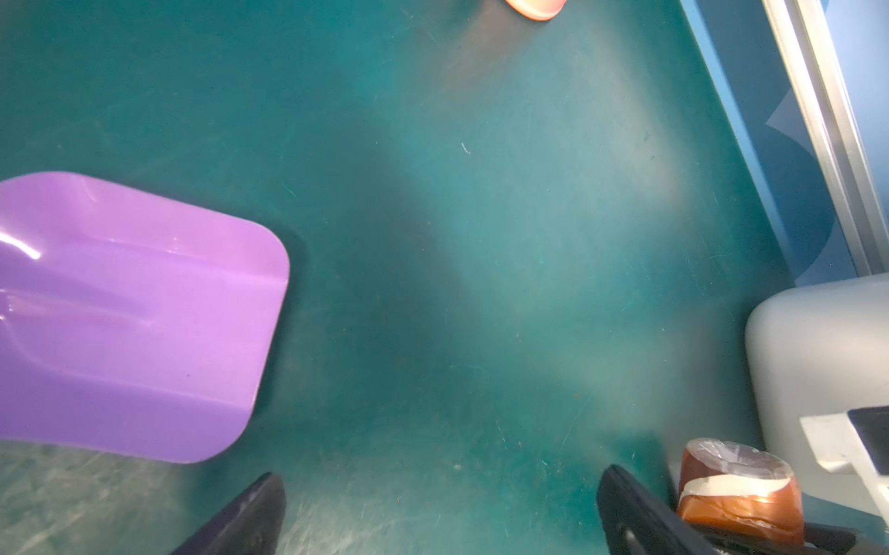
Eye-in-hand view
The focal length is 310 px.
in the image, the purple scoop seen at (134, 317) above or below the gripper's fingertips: Above.
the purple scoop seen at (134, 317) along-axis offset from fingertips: 1 inch.
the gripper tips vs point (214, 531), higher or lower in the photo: Higher.
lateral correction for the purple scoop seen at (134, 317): Left.
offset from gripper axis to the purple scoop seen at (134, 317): Move 0.099 m left and 0.037 m up.
